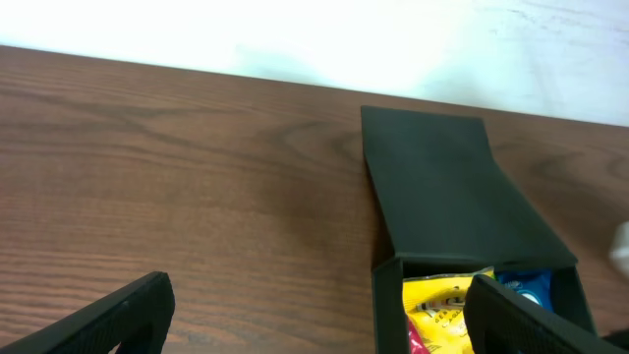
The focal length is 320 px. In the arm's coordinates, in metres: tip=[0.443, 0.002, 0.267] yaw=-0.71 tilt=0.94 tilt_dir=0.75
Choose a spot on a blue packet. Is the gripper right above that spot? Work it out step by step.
Blue packet: at (529, 283)
Spot straight below the gripper: (274, 327)
Offset right in the image ≈ 0.273 m
Offset up in the image ≈ 0.045 m
Image right, in the arm's axes = (cos(yaw), sin(yaw)) = (cos(-0.71), sin(-0.71)) = (0.758, -0.652)
Image up, in the arm's axes = (-sin(yaw), cos(yaw)) = (0.652, 0.758)
Move = offset right × image right + offset up × image up = 0.273 × (0.758, -0.652) + 0.045 × (0.652, 0.758) = (0.236, -0.144) m
Goal = tip + move = (0.443, 0.002) + (0.236, -0.144) = (0.679, -0.142) m
Length of the move = √(0.236² + (-0.144)²) = 0.276 m
Lined up (within 0.02 m)? 0.276 ≥ 0.02, so no
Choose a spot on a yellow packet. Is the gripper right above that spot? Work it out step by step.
Yellow packet: at (433, 294)
Spot straight below the gripper: (274, 327)
Offset right in the image ≈ 0.142 m
Offset up in the image ≈ 0.027 m
Image right, in the arm's axes = (cos(yaw), sin(yaw)) = (cos(-0.71), sin(-0.71)) = (0.758, -0.652)
Image up, in the arm's axes = (-sin(yaw), cos(yaw)) = (0.652, 0.758)
Move = offset right × image right + offset up × image up = 0.142 × (0.758, -0.652) + 0.027 × (0.652, 0.758) = (0.125, -0.072) m
Goal = tip + move = (0.443, 0.002) + (0.125, -0.072) = (0.568, -0.070) m
Length of the move = √(0.125² + (-0.072)²) = 0.144 m
Lined up (within 0.02 m)? 0.144 ≥ 0.02, so no
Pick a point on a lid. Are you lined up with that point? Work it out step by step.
Lid: at (462, 217)
Spot straight below the gripper: (274, 327)
Offset right in the image ≈ 0.203 m
Offset up in the image ≈ 0.114 m
Image right, in the arm's axes = (cos(yaw), sin(yaw)) = (cos(-0.71), sin(-0.71)) = (0.758, -0.652)
Image up, in the arm's axes = (-sin(yaw), cos(yaw)) = (0.652, 0.758)
Move = offset right × image right + offset up × image up = 0.203 × (0.758, -0.652) + 0.114 × (0.652, 0.758) = (0.228, -0.046) m
Goal = tip + move = (0.443, 0.002) + (0.228, -0.046) = (0.671, -0.044) m
Length of the move = √(0.228² + (-0.046)²) = 0.233 m
Lined up (within 0.02 m)? 0.233 ≥ 0.02, so no
